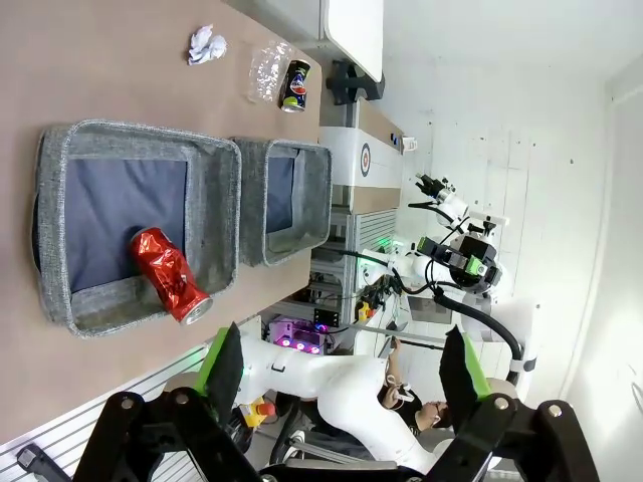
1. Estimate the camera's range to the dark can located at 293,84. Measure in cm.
I'd say 71.8 cm.
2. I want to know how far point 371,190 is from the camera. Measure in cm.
207.8 cm.
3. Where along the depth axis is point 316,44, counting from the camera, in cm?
About 116.6 cm.
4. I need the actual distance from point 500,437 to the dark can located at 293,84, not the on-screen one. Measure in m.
roughly 0.757 m
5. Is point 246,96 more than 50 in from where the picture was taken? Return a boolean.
False
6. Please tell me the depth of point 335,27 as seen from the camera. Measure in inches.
38.3 in from the camera.
